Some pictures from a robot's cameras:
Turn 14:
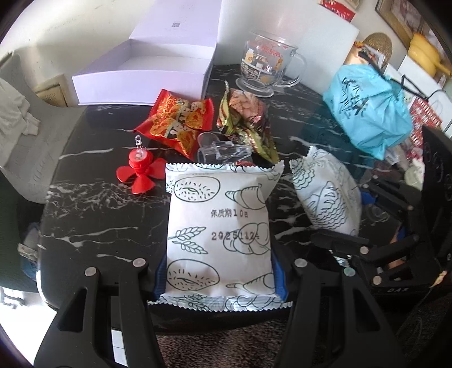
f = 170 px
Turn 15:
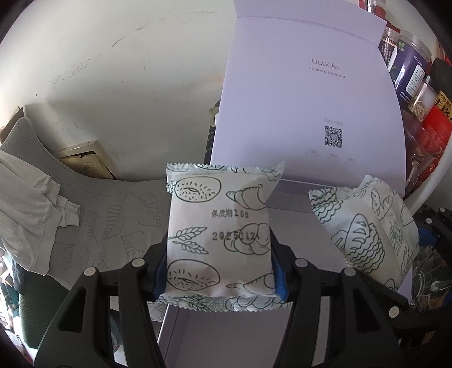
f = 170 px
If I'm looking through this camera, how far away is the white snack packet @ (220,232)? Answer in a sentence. From the lens, the white snack packet @ (220,232) is about 8.2 cm away.
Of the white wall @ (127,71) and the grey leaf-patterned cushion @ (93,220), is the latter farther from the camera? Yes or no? yes
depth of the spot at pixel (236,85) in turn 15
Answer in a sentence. The distance between the lens and the spot at pixel (236,85) in turn 15 is 15.5 cm.
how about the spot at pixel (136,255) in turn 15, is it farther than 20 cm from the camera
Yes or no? yes
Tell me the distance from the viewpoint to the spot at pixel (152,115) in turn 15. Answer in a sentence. The spot at pixel (152,115) in turn 15 is at a depth of 41.6 cm.
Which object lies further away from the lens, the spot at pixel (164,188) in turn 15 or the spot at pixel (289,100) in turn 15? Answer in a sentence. Comparing the spot at pixel (164,188) in turn 15 with the spot at pixel (289,100) in turn 15, the object at greater depth is the spot at pixel (164,188) in turn 15.
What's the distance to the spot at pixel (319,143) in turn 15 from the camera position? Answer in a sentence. Looking through the camera, the spot at pixel (319,143) in turn 15 is about 13.7 cm away.
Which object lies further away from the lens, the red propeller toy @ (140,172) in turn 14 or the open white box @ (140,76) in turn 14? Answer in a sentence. For the red propeller toy @ (140,172) in turn 14 versus the open white box @ (140,76) in turn 14, the deeper object is the open white box.
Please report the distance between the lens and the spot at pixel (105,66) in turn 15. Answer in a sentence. From where the picture was taken, the spot at pixel (105,66) in turn 15 is about 28.3 cm away.
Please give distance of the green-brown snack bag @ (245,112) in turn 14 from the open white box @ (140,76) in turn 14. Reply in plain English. Straight-line distance, the green-brown snack bag @ (245,112) in turn 14 to the open white box @ (140,76) in turn 14: 15.1 cm.
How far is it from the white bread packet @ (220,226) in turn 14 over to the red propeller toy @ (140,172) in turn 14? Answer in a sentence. In the real scene, the white bread packet @ (220,226) in turn 14 and the red propeller toy @ (140,172) in turn 14 are separated by 10.7 cm, point to point.
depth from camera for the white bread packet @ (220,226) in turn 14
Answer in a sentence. In camera coordinates, the white bread packet @ (220,226) in turn 14 has a depth of 8.4 cm.
